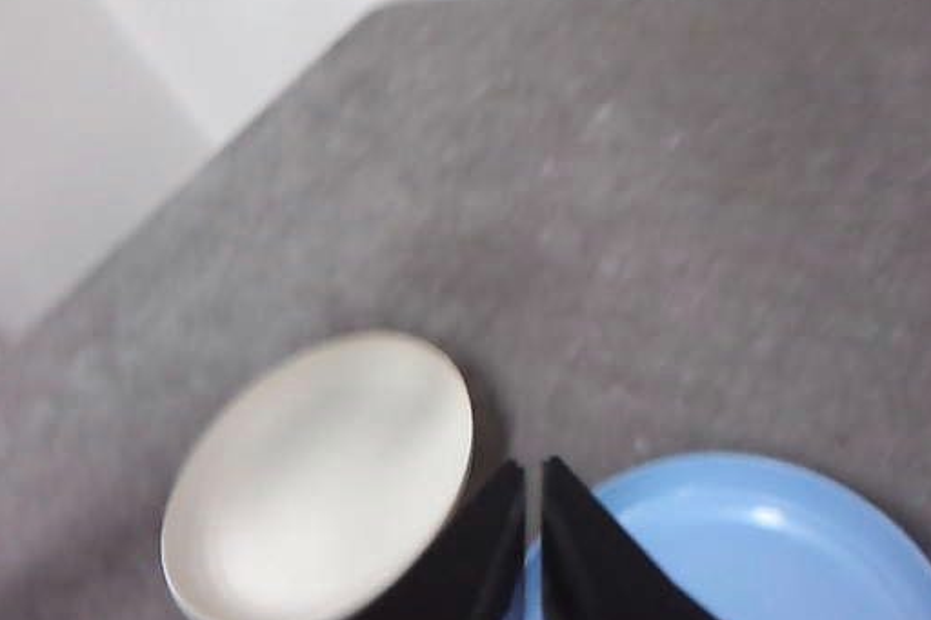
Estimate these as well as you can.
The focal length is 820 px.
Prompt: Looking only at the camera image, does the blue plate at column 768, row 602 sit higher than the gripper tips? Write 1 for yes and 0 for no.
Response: 0.

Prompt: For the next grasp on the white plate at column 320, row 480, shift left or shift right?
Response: I'm going with left.

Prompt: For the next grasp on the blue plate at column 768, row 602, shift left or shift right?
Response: I'm going with right.

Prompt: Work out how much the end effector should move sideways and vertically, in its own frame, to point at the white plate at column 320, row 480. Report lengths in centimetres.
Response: You'd move 13.0 cm to the left and 22.3 cm down.

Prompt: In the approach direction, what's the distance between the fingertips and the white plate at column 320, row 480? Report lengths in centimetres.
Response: About 32.9 cm.

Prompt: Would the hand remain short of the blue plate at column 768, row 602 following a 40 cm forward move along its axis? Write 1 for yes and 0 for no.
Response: 0

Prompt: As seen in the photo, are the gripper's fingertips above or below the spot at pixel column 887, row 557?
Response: The gripper's fingertips appear above the spot at pixel column 887, row 557 in the photo.

